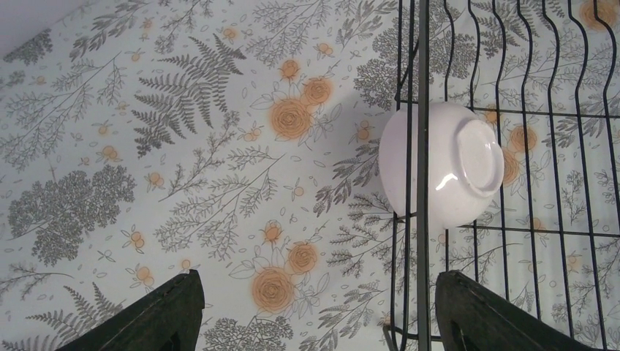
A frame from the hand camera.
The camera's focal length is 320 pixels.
Input: What's the left-right separation from the fingertips to the rack at column 423, row 292?
Options: 5.3 centimetres right | 5.3 centimetres left
Output: 5.3 centimetres right
Input: Forward gap along the gripper's pointing direction between gripper tips and the rack at column 423, row 292?
Options: 4.4 centimetres | 2.7 centimetres
Output: 4.4 centimetres
